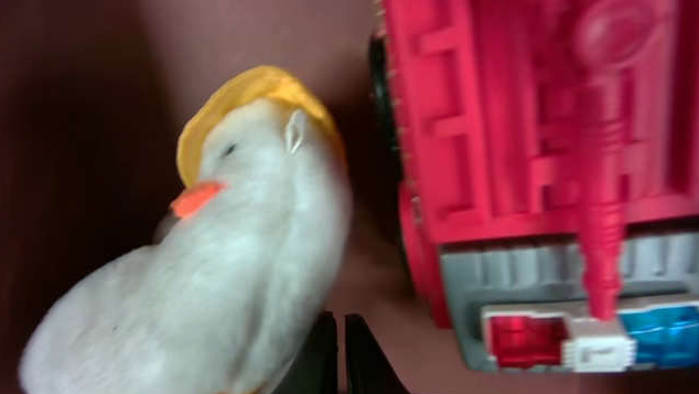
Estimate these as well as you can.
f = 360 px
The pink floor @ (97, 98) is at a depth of 13 cm.
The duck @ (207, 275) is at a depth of 9 cm.
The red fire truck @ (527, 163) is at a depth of 5 cm.
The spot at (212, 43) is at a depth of 12 cm.
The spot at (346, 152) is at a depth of 12 cm.
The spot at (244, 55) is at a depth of 12 cm.
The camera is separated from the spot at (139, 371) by 9 cm.
